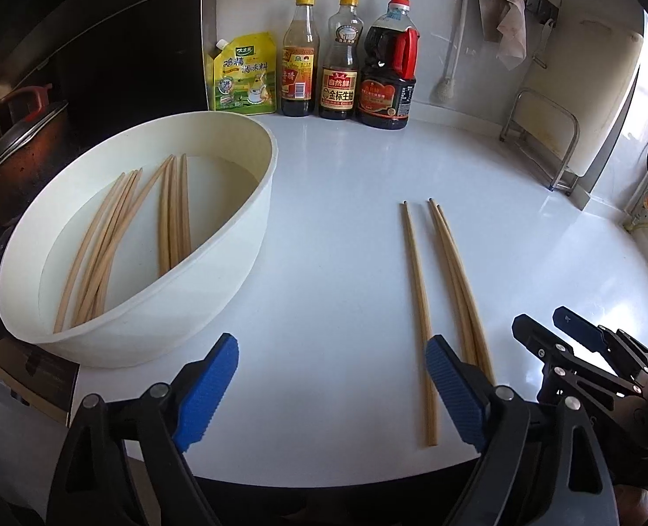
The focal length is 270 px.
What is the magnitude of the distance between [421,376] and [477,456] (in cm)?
7.5

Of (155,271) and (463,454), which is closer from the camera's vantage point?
(463,454)

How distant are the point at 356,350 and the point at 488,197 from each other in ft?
0.962

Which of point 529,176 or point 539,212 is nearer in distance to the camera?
point 539,212

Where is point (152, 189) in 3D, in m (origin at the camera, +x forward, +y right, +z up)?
(0.240, -0.187, 0.080)

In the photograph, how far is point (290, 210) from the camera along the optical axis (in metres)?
0.263

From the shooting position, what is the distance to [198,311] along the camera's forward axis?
0.464 feet

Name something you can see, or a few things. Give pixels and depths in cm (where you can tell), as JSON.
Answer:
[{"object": "metal rack", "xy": [577, 134]}, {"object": "yellow seasoning pouch", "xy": [241, 77], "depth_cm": 40.4}, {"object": "white oval basin", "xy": [228, 278], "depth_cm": 15.3}, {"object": "dark pot", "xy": [22, 146]}]

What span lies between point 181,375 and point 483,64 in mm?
684

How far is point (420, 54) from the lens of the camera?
15.46 inches

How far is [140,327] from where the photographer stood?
0.348 feet

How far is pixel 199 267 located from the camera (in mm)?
117

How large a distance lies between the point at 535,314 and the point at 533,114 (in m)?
0.489

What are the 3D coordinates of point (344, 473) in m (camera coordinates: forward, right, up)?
(0.119, 0.011, -0.122)

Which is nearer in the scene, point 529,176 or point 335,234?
point 335,234

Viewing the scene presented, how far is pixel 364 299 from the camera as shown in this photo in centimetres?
20.0

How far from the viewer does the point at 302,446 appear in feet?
0.424

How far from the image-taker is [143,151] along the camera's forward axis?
260mm
